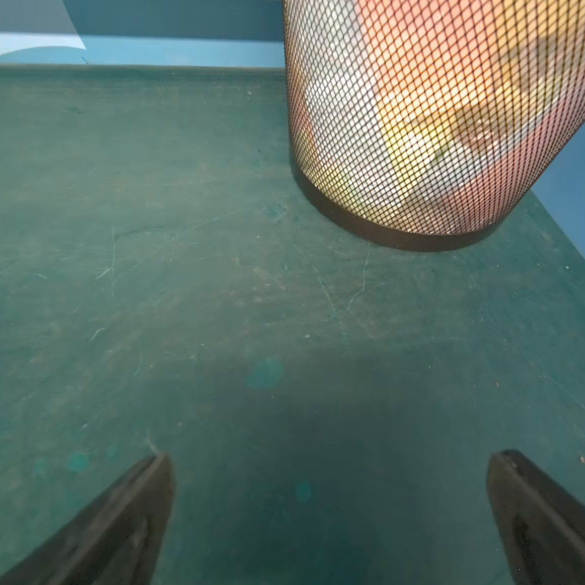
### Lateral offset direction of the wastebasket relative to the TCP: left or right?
Right

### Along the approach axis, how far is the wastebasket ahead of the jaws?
12 centimeters

